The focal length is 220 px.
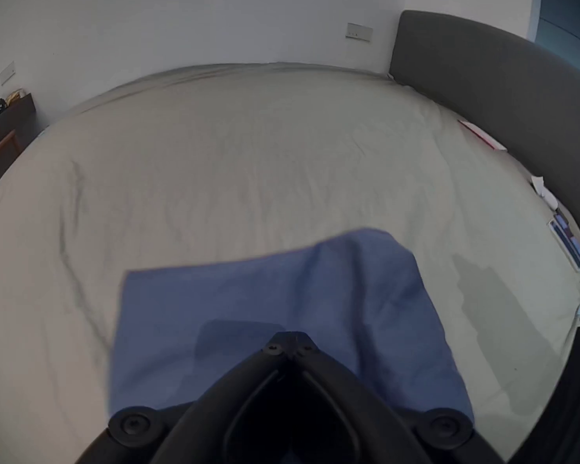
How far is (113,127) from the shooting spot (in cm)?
41.6

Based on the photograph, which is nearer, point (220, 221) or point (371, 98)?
point (220, 221)

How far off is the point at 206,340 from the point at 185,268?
0.217 feet

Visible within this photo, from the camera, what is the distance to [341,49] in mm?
1011

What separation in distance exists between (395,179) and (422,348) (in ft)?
0.800

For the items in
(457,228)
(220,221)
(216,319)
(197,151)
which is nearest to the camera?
(216,319)

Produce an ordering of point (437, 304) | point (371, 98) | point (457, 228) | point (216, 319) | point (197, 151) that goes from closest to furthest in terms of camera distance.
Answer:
point (216, 319) < point (437, 304) < point (457, 228) < point (197, 151) < point (371, 98)

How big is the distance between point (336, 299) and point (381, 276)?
0.049 metres

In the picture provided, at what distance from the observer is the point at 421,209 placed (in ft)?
0.882

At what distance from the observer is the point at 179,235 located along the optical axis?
21.3 centimetres

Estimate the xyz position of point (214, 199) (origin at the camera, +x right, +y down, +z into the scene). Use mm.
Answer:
(-89, -38, 250)

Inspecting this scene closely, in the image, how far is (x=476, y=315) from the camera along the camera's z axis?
0.170 metres

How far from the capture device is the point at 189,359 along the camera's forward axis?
0.455 ft

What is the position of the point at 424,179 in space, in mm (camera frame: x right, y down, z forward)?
(221, -87, 318)

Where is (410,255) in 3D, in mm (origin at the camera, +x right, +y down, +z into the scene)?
(123, 24, 207)

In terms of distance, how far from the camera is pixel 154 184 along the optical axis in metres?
0.264

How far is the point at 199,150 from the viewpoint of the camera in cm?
32.3

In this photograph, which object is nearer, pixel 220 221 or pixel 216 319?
pixel 216 319

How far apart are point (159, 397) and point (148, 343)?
0.143ft

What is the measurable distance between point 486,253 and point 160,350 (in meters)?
0.388

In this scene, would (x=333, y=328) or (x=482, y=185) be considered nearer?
(x=333, y=328)

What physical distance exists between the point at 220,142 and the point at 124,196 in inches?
6.90

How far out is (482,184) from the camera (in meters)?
0.346
